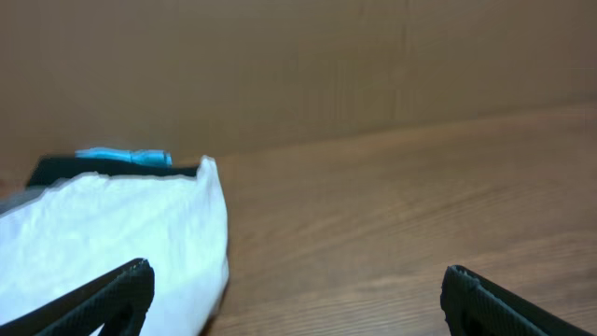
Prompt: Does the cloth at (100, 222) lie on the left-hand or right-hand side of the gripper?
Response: left

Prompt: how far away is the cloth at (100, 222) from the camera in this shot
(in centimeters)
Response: 39.8 centimetres

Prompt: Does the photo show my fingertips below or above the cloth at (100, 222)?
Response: below

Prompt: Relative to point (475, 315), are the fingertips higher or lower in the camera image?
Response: higher

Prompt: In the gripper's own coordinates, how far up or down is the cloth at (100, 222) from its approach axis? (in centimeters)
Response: 16.7 centimetres down

